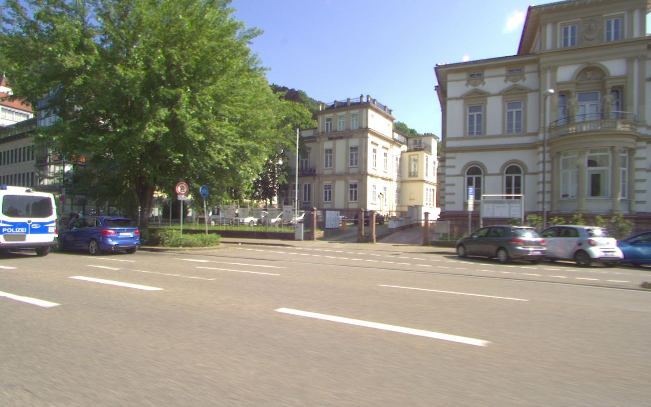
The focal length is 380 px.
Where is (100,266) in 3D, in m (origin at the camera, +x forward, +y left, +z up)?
(10.89, 6.62, -1.78)

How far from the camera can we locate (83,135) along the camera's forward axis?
17.7m

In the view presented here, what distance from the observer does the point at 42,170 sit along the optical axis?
1789 inches

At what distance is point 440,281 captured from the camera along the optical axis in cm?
960

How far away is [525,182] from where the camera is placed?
2577 centimetres

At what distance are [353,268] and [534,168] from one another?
19.2m

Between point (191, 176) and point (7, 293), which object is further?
point (191, 176)

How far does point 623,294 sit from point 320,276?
6.94 meters

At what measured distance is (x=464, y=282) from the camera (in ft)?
31.9

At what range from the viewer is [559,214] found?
76.1ft

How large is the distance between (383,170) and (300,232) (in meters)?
26.1

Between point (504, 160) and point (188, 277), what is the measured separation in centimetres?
2350

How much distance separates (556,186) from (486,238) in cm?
1120

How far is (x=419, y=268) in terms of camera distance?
12314mm

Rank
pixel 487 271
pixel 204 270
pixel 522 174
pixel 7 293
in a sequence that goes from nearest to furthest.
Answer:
pixel 7 293 → pixel 204 270 → pixel 487 271 → pixel 522 174

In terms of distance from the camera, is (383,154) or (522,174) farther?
(383,154)

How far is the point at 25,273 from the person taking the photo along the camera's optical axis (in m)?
9.04

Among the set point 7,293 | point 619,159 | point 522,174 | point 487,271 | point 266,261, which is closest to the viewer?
point 7,293

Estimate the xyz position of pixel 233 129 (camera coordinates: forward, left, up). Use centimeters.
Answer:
(1685, 412, 318)

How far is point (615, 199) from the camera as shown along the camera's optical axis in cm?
2154

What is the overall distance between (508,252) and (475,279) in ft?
17.4

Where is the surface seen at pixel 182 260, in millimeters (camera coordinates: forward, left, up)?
(13310, 5099, -1950)

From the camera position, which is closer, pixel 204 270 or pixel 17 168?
pixel 204 270
